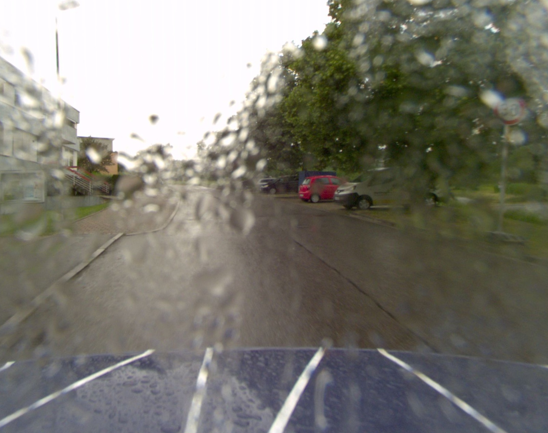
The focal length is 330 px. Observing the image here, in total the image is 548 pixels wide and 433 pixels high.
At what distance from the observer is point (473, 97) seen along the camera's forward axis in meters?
9.43

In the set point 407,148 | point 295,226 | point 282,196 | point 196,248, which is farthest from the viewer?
point 282,196

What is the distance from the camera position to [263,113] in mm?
22527

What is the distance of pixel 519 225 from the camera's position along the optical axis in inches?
502

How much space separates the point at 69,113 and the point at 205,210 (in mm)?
19754

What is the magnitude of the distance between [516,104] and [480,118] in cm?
69

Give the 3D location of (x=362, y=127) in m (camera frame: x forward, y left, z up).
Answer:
(11.03, -2.67, 2.83)

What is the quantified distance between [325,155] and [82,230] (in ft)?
30.6

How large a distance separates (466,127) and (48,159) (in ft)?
95.9

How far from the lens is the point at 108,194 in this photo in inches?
1032

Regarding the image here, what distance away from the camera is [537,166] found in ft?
34.8

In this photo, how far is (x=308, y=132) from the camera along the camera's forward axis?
534 inches

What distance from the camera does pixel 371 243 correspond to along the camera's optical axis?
1043 centimetres

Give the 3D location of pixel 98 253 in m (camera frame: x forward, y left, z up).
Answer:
(7.35, 4.14, -0.89)

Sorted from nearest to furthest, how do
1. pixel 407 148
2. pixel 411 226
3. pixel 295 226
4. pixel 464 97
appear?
pixel 464 97, pixel 411 226, pixel 295 226, pixel 407 148

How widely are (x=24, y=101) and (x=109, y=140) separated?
48.3 metres

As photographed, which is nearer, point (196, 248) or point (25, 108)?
point (196, 248)

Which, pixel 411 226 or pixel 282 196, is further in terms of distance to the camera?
pixel 282 196

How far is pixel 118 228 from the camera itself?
424 inches

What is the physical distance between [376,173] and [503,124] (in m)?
8.20

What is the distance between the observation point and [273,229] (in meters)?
11.1

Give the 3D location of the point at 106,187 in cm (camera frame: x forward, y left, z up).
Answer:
(2825, 1541, 254)

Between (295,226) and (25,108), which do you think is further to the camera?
(25,108)
